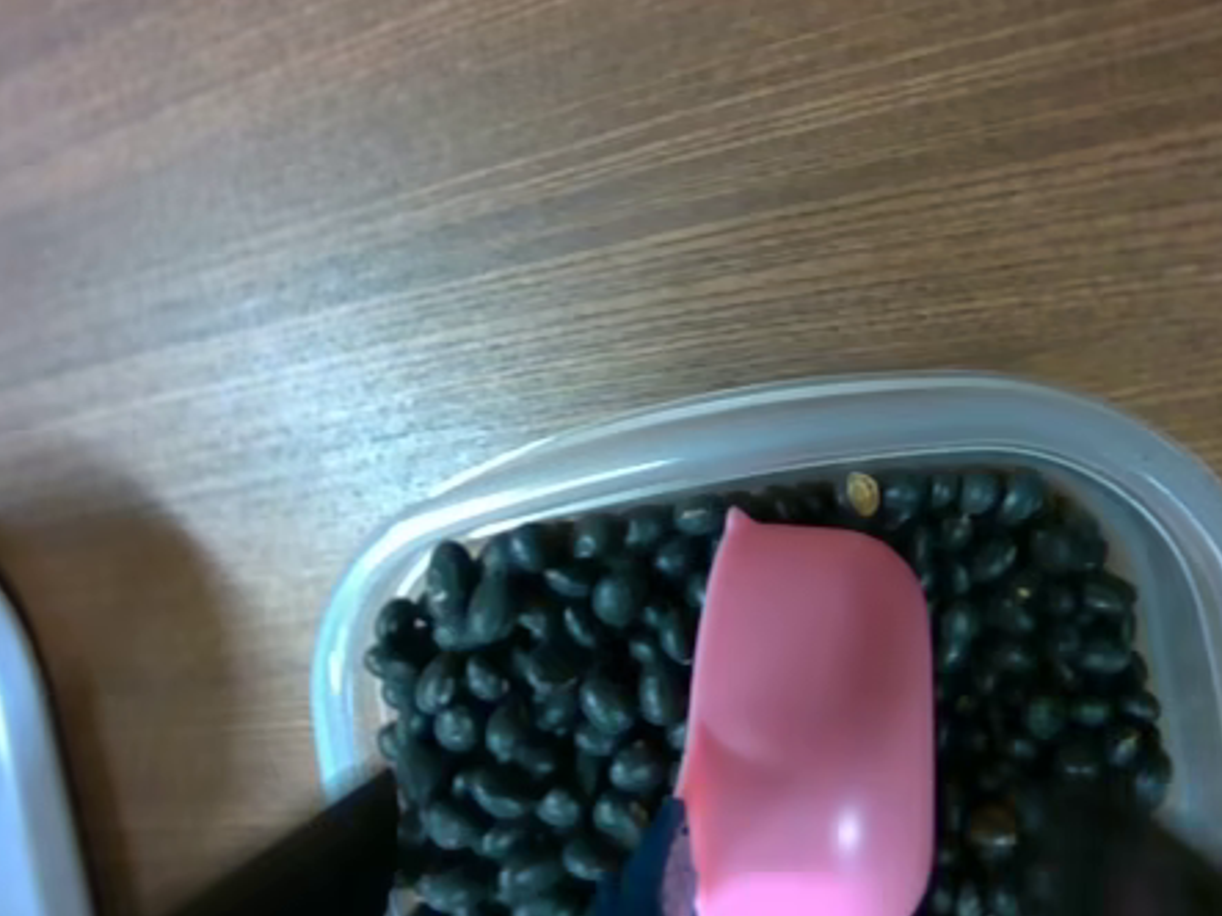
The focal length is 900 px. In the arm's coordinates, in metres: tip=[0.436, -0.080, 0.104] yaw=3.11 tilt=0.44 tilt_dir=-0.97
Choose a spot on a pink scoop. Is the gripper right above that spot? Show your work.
Pink scoop: at (809, 760)
Where the gripper would land: (804, 711)
Error right in the picture: about 0.001 m
Error up in the picture: about -0.006 m
Picture right, in the arm's axes = (cos(yaw), sin(yaw)) = (cos(3.11), sin(3.11)) = (-1.000, 0.032)
Picture up, in the arm's axes = (-sin(yaw), cos(yaw)) = (-0.032, -1.000)
Move = error right * picture right + error up * picture up = 0.001 * (-1.000, 0.032) + (-0.006) * (-0.032, -1.000) = (-0.001, 0.006) m
Target = tip + move = (0.436, -0.080) + (-0.001, 0.006) = (0.435, -0.074) m
Distance to move = sqrt((-0.001)^2 + 0.006^2) = 0.006 m
Lined up (within 0.02 m)? 0.006 < 0.02, so yes
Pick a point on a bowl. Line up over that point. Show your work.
Bowl: at (809, 429)
Where the gripper would land: (804, 711)
Error right in the picture: about -0.001 m
Error up in the picture: about 0.040 m
Picture right, in the arm's axes = (cos(yaw), sin(yaw)) = (cos(3.11), sin(3.11)) = (-1.000, 0.032)
Picture up, in the arm's axes = (-sin(yaw), cos(yaw)) = (-0.032, -1.000)
Move = error right * picture right + error up * picture up = -0.001 * (-1.000, 0.032) + 0.040 * (-0.032, -1.000) = (0.000, -0.040) m
Target = tip + move = (0.436, -0.080) + (0.000, -0.040) = (0.436, -0.120) m
Distance to move = sqrt(0.000^2 + (-0.040)^2) = 0.040 m
Lined up to begin with (within 0.02 m)? 0.040 >= 0.02, so no
